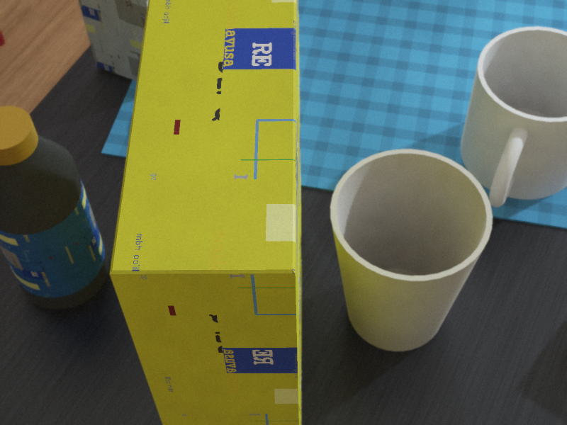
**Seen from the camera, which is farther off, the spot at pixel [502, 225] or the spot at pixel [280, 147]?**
The spot at pixel [502, 225].

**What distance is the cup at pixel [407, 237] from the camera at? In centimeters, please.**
55cm.

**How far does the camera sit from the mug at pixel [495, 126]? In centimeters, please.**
56cm.

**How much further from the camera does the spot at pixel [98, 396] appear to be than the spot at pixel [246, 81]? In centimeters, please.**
23cm.

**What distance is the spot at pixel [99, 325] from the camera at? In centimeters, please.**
56cm.

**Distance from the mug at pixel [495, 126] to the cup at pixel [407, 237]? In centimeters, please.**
9cm.

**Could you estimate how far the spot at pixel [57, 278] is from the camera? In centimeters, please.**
54cm.

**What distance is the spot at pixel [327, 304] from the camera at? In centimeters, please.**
56cm.

